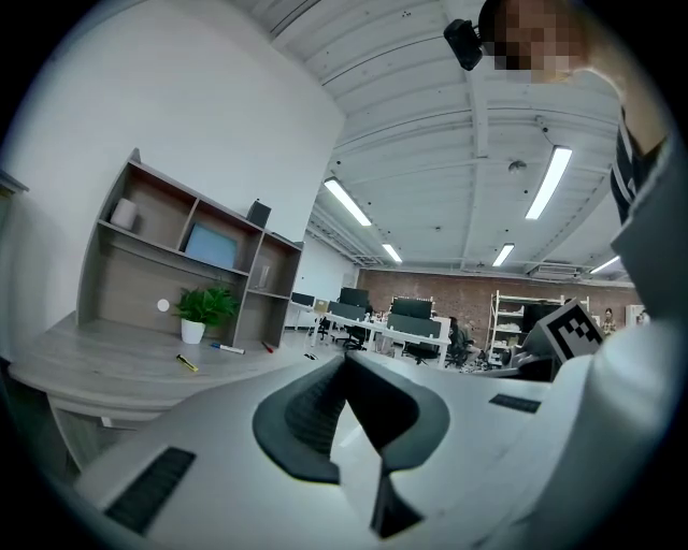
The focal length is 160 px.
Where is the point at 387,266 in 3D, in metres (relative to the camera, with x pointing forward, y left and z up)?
(5.193, -1.516, 0.121)

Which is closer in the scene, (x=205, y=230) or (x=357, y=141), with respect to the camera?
(x=205, y=230)

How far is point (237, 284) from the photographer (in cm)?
69.4

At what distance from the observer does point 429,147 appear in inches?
57.98

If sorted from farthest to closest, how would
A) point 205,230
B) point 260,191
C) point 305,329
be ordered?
1. point 305,329
2. point 260,191
3. point 205,230

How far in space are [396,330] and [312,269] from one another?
291.3cm

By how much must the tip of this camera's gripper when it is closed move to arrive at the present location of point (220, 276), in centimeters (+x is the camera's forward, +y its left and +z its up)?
(53.1, 55.4, 2.6)

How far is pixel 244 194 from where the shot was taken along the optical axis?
71.7cm

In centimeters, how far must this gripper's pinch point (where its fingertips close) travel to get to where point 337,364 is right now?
1.9

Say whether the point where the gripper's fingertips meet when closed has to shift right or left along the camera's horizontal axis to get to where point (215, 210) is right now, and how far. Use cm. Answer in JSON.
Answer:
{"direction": "left", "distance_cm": 50.6}

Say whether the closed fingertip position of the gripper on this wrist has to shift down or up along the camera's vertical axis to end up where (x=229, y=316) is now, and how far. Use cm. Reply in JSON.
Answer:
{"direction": "down", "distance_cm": 16.2}

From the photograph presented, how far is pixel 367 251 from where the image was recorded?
15.786 feet

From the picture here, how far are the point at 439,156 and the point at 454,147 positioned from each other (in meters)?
0.212

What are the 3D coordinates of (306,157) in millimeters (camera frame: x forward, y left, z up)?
(1015, 245, 814)

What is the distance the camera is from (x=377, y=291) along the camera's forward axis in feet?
17.426

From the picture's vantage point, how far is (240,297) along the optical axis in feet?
2.102

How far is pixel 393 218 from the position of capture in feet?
10.285

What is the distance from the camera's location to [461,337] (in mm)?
3001

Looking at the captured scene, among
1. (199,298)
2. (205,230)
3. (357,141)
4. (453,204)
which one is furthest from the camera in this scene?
(453,204)

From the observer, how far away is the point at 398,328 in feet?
7.642

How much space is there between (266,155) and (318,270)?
4030 mm

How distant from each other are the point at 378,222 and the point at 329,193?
1290 mm

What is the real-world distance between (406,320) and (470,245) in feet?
7.968

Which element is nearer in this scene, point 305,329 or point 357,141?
point 357,141

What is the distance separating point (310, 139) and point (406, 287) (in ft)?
16.060

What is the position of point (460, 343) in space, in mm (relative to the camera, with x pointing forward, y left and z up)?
(2964, -2658, -1621)
